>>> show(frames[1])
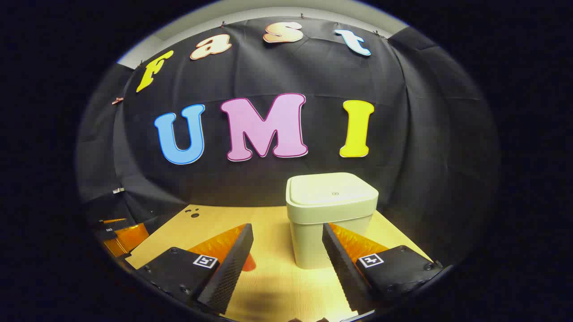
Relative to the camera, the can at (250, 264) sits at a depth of 304 millimeters.
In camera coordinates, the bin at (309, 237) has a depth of 266 millimeters.
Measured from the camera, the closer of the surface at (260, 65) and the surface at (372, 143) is the surface at (260, 65).
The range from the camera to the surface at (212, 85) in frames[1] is 475 millimeters.
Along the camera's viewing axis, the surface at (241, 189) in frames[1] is 685 millimeters out.
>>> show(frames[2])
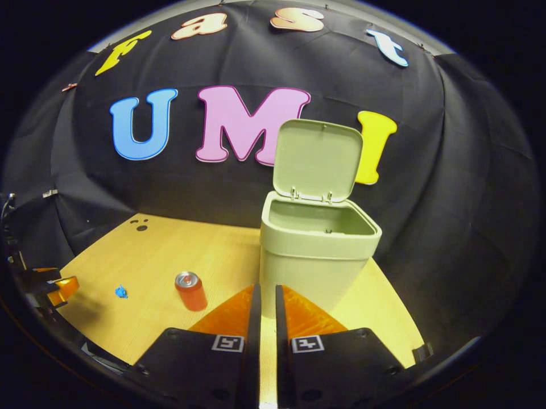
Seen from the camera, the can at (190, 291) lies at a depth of 302 millimeters.
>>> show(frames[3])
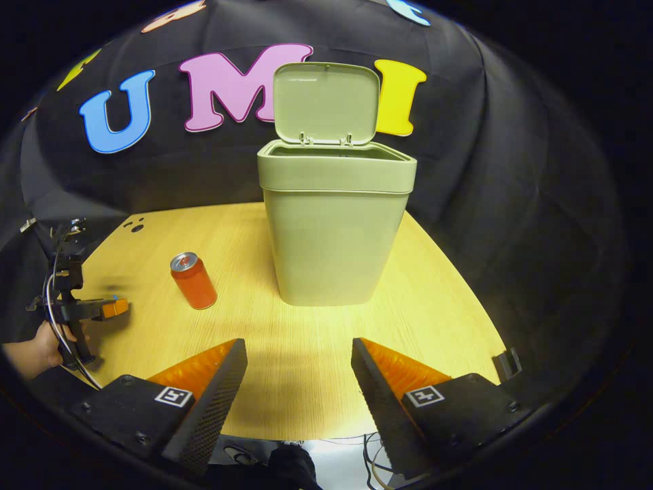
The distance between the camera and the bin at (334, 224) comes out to 277 millimeters.
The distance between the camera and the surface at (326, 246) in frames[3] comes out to 300 millimeters.
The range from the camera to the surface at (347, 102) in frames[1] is 537 millimeters.
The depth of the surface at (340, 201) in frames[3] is 255 millimeters.
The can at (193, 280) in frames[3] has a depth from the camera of 307 millimeters.
